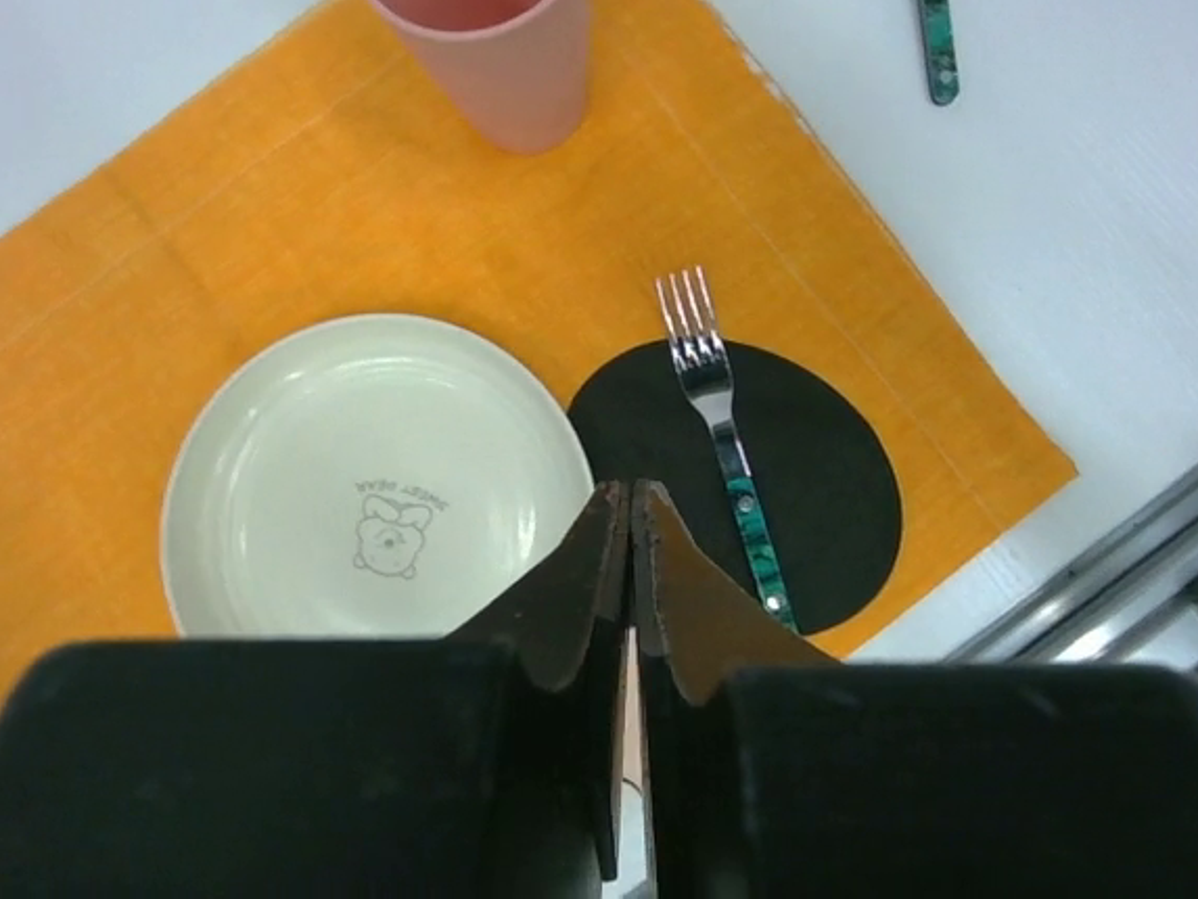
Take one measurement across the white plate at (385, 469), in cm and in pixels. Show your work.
Real size ~ 19.1 cm
Edges: (172, 476), (590, 476)
Size in pixels = 590 - 172 = 418 px
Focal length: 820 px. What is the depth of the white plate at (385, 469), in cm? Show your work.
Depth = focal length * real size / size in pixels = 820 * 19.1 / 418 = 37.5 cm
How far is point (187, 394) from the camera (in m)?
0.399
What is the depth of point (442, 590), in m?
0.382
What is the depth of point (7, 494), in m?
0.399
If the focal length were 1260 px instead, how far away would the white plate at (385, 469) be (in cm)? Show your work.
Depth = focal length * real size / size in pixels = 1260 * 19.1 / 418 = 57.6 cm
